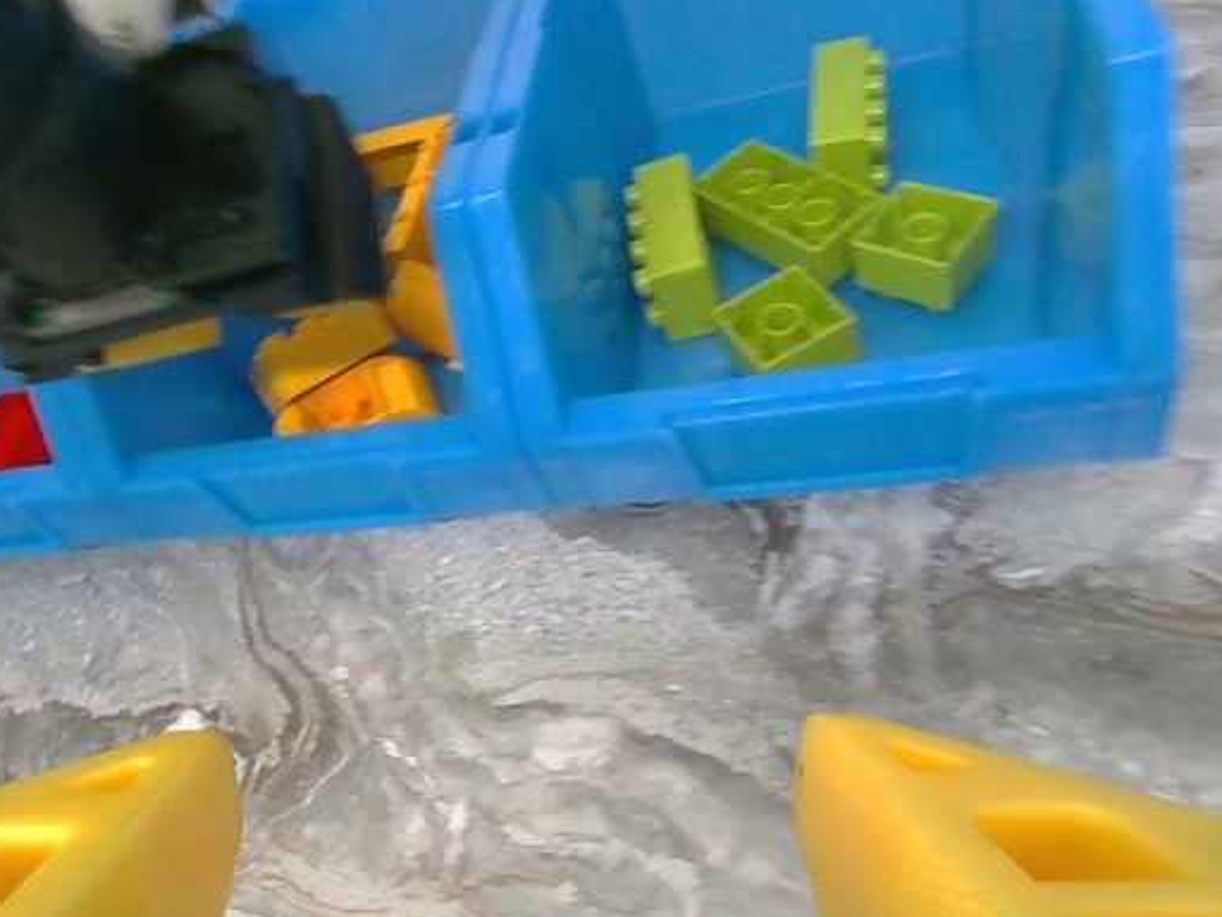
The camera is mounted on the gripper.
[INFO] straight-line distance the blue tray @ (626, 8) to the lime green brick @ (927, 244): 16.5 cm
[INFO] closer one (the blue tray @ (626, 8), the lime green brick @ (927, 244)): the lime green brick
[INFO] width across the lime green brick @ (927, 244): 4.0 cm
